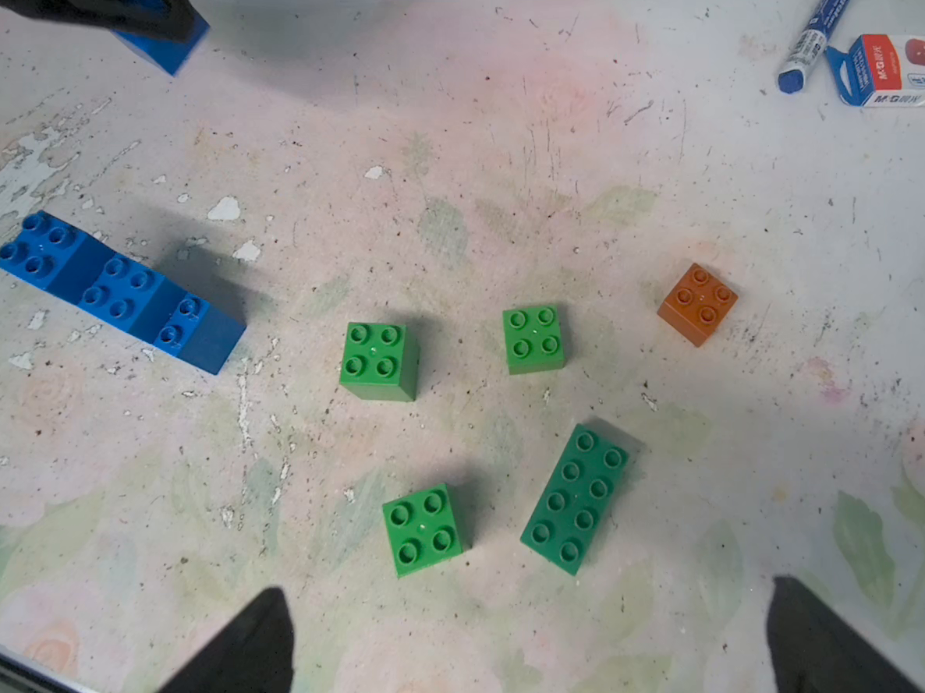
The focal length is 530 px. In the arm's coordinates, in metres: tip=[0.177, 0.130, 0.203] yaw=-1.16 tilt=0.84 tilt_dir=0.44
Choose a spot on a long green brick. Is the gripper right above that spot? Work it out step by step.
Long green brick: pixel (568, 513)
Going straight down, the gripper lands at: (531, 553)
Gap right in the image: about 0.019 m
Gap up in the image: about 0.018 m
Image right, in the arm's axes = (cos(yaw), sin(yaw)) = (cos(-1.16), sin(-1.16)) = (0.399, -0.917)
Image up, in the arm's axes = (-sin(yaw), cos(yaw)) = (0.917, 0.399)
Move = gap right * image right + gap up * image up = 0.019 * (0.399, -0.917) + 0.018 * (0.917, 0.399) = (0.024, -0.010) m
Target = tip + move = (0.177, 0.130) + (0.024, -0.010) = (0.201, 0.120) m
Length of the move = sqrt(0.024^2 + (-0.010)^2) = 0.026 m
Lined up (within 0.02 m)? 0.026 >= 0.02, so no
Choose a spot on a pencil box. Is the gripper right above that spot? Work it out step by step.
Pencil box: pixel (896, 68)
Going straight down, the gripper lands at: (531, 553)
Gap right in the image: about 0.247 m
Gap up in the image: about 0.283 m
Image right, in the arm's axes = (cos(yaw), sin(yaw)) = (cos(-1.16), sin(-1.16)) = (0.399, -0.917)
Image up, in the arm's axes = (-sin(yaw), cos(yaw)) = (0.917, 0.399)
Move = gap right * image right + gap up * image up = 0.247 * (0.399, -0.917) + 0.283 * (0.917, 0.399) = (0.358, -0.114) m
Target = tip + move = (0.177, 0.130) + (0.358, -0.114) = (0.535, 0.016) m
Length of the move = sqrt(0.358^2 + (-0.114)^2) = 0.376 m
Lined up (within 0.02 m)? 0.376 >= 0.02, so no
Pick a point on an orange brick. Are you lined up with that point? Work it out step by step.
Orange brick: pixel (699, 302)
Going straight down, the gripper lands at: (531, 553)
Gap right in the image: about 0.096 m
Gap up in the image: about 0.124 m
Image right, in the arm's axes = (cos(yaw), sin(yaw)) = (cos(-1.16), sin(-1.16)) = (0.399, -0.917)
Image up, in the arm's axes = (-sin(yaw), cos(yaw)) = (0.917, 0.399)
Move = gap right * image right + gap up * image up = 0.096 * (0.399, -0.917) + 0.124 * (0.917, 0.399) = (0.152, -0.039) m
Target = tip + move = (0.177, 0.130) + (0.152, -0.039) = (0.329, 0.091) m
Length of the move = sqrt(0.152^2 + (-0.039)^2) = 0.157 m
Lined up (within 0.02 m)? 0.157 >= 0.02, so no
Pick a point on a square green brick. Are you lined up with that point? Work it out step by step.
Square green brick: pixel (418, 516)
Going straight down, the gripper lands at: (531, 553)
Gap right in the image: about -0.053 m
Gap up in the image: about 0.016 m
Image right, in the arm's axes = (cos(yaw), sin(yaw)) = (cos(-1.16), sin(-1.16)) = (0.399, -0.917)
Image up, in the arm's axes = (-sin(yaw), cos(yaw)) = (0.917, 0.399)
Move = gap right * image right + gap up * image up = -0.053 * (0.399, -0.917) + 0.016 * (0.917, 0.399) = (-0.006, 0.055) m
Target = tip + move = (0.177, 0.130) + (-0.006, 0.055) = (0.171, 0.185) m
Length of the move = sqrt((-0.006)^2 + 0.055^2) = 0.055 m
Lined up (within 0.02 m)? 0.055 >= 0.02, so no
